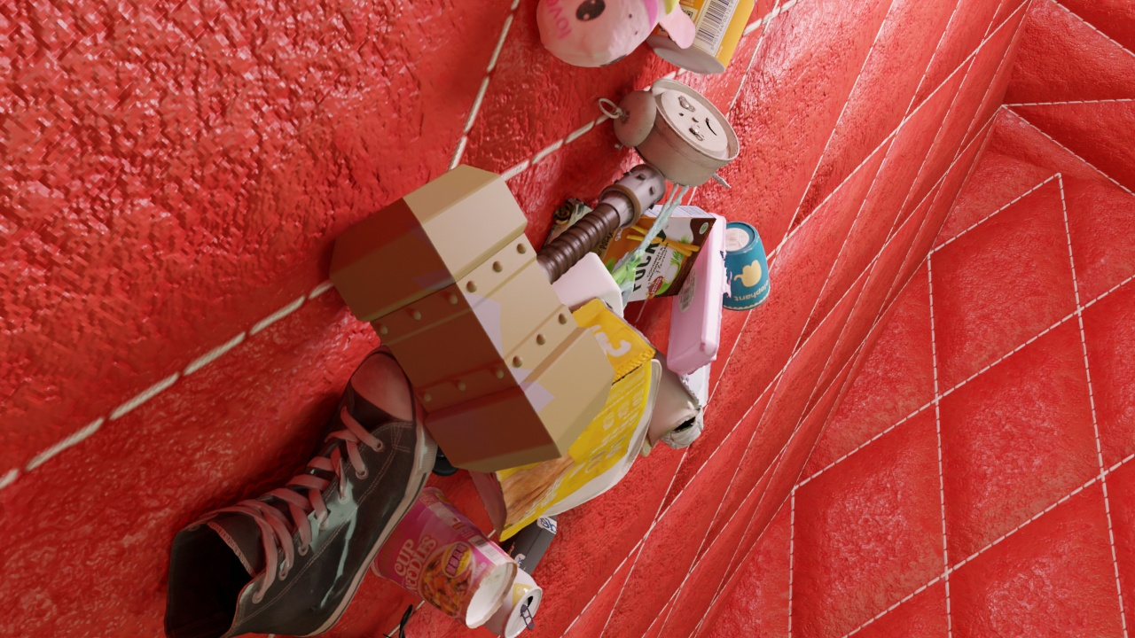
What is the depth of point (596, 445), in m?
0.816
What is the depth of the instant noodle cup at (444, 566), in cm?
75.0
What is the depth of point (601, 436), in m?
0.688
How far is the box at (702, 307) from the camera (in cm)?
96.5
